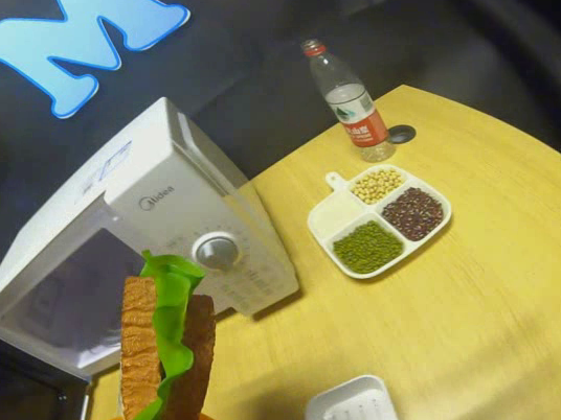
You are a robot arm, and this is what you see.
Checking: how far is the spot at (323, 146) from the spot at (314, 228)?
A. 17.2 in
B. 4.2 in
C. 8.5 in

C

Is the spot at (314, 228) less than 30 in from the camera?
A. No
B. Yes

B

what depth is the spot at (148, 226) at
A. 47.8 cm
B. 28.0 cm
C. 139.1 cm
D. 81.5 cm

B

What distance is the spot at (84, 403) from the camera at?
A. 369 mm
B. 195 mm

A

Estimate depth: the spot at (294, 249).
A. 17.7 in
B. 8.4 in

A

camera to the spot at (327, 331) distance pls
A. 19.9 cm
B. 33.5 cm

B

